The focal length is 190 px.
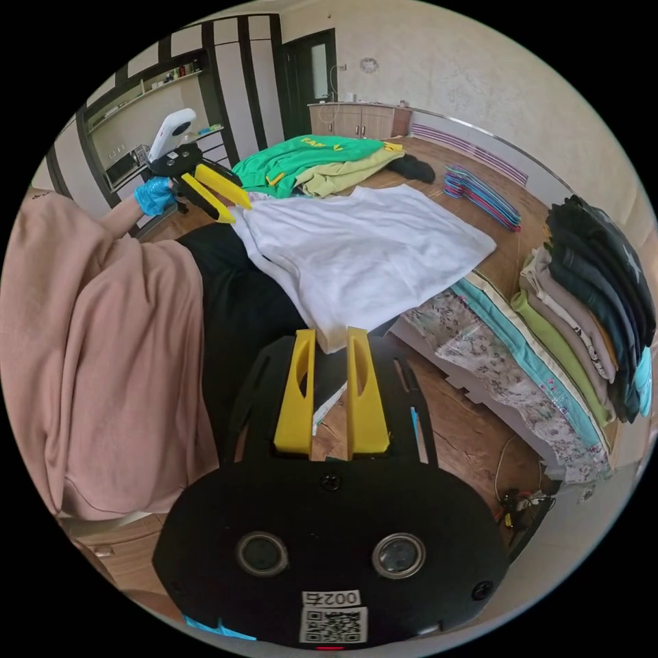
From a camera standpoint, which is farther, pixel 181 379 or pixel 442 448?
pixel 442 448

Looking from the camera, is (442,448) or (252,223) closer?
(252,223)

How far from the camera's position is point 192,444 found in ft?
0.43

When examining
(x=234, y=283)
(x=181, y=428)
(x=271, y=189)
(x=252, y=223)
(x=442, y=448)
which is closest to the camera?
(x=181, y=428)

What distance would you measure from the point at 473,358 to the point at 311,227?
2.032ft

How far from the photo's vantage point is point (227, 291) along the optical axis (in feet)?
0.75

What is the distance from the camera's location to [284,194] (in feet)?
1.87

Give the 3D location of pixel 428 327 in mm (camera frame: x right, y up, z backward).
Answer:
(341, 21, -620)

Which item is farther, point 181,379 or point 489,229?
point 489,229

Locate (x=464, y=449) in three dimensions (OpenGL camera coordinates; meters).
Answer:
(0.674, -0.580, -0.726)

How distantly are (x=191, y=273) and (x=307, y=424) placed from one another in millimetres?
251

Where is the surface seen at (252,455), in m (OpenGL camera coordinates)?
(-0.026, -0.041, -0.054)

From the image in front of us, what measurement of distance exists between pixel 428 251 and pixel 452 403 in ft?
2.62

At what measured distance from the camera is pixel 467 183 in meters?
0.54

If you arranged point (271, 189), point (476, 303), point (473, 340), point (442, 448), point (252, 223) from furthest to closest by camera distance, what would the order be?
point (442, 448), point (271, 189), point (473, 340), point (476, 303), point (252, 223)

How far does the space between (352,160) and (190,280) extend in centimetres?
78.4

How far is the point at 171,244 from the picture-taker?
0.736 feet

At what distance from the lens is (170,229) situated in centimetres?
184.9

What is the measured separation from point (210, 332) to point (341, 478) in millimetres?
195

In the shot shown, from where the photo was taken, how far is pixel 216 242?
29.9cm

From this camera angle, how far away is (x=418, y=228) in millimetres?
434

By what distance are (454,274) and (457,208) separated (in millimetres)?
437

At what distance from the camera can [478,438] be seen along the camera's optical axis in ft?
2.42
